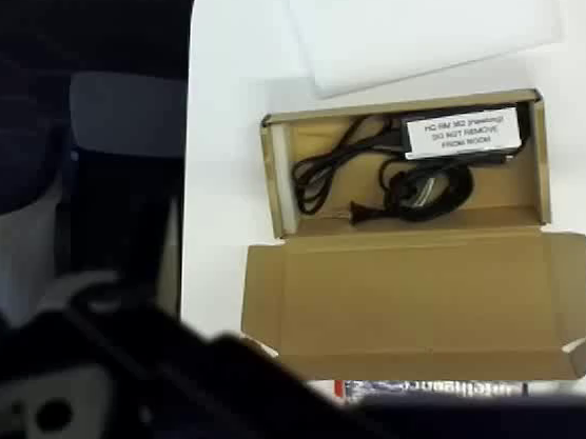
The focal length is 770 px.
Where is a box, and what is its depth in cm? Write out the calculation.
Position in the image: (448, 297)
Edges: (284, 240), (577, 234)
Apparent span = sqrt((577 - 284)^2 + (240 - 234)^2) = 293 px
Real span ≈ 26.9 cm
Depth = focal length * real span / apparent span = 770 * 26.9 / 293 = 70.7 cm
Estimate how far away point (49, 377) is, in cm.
11.2
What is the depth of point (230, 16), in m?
0.770
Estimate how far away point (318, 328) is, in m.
0.695
